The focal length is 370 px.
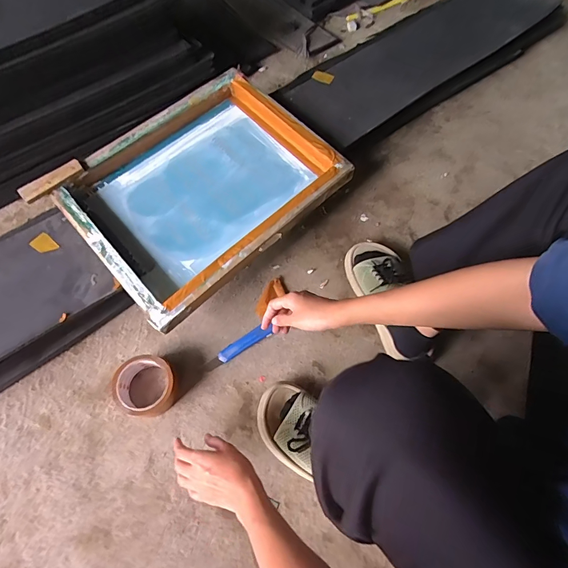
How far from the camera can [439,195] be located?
0.80 meters

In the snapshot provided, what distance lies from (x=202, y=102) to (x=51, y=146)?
32.2 cm

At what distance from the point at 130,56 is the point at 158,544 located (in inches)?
33.13

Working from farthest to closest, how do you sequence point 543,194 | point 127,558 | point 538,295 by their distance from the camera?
1. point 127,558
2. point 543,194
3. point 538,295

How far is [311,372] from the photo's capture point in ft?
2.12

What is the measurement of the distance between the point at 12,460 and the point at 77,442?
3.89 inches

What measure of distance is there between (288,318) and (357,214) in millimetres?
365

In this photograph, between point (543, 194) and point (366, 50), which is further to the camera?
point (366, 50)

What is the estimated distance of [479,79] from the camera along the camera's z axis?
0.92 m

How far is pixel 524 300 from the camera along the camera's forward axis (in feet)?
1.07

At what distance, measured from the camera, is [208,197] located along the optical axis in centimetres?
69.8

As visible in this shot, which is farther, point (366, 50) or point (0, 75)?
point (366, 50)

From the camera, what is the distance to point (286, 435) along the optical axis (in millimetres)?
562

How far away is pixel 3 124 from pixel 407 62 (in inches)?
35.24

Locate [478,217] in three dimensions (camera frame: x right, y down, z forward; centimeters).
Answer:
(23.9, -8.2, 46.1)

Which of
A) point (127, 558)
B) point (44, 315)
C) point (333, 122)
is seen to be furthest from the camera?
point (333, 122)

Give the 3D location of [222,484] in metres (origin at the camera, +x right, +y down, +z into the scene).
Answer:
(-0.074, 0.241, 0.451)

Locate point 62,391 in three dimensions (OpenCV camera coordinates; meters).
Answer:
(-0.373, 0.181, 0.631)

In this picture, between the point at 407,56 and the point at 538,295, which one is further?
the point at 407,56

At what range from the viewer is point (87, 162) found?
683 millimetres

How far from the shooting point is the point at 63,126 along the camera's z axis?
2.467 feet

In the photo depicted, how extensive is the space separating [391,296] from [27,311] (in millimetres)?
568

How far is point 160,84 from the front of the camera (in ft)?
2.62
